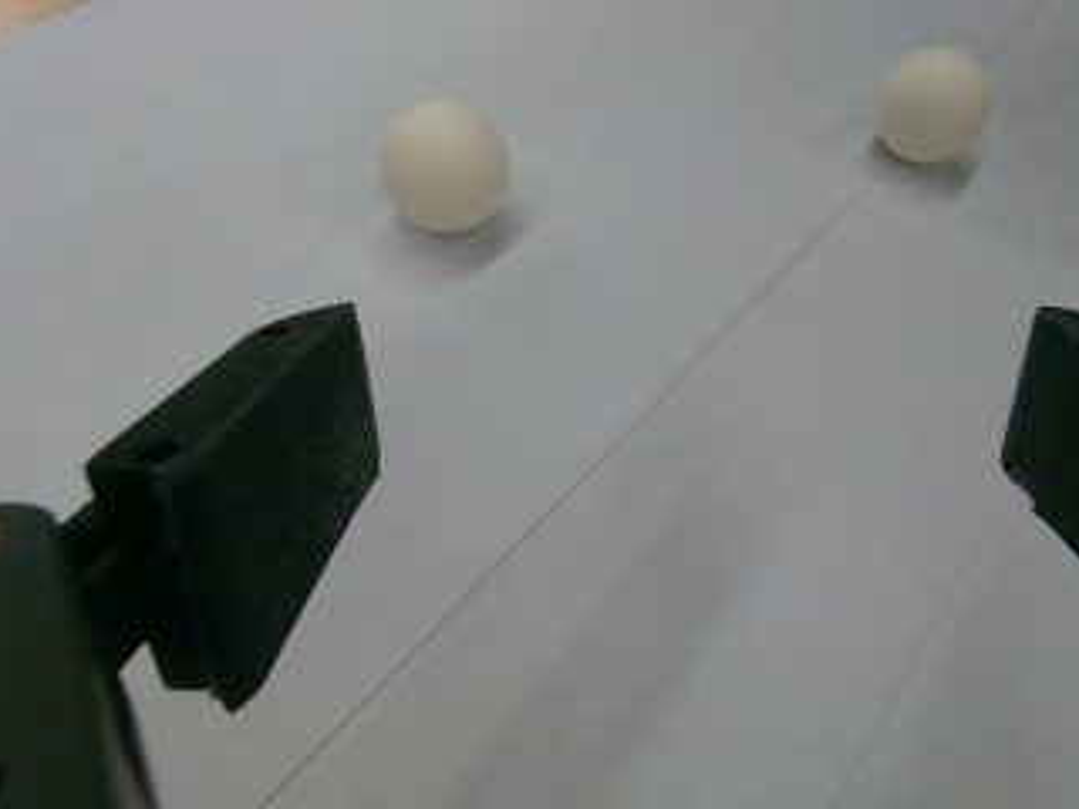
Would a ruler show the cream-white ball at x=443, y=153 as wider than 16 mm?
Yes.
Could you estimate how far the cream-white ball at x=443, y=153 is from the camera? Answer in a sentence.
In camera coordinates, the cream-white ball at x=443, y=153 has a depth of 21.6 cm.
